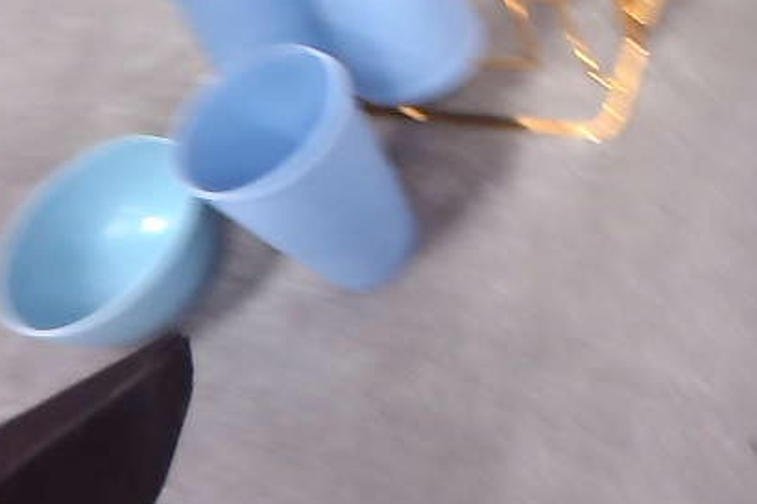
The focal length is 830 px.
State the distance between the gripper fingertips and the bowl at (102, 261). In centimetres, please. 42.2 cm
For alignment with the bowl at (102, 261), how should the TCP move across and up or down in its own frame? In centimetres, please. 22.4 cm left, 15.6 cm down
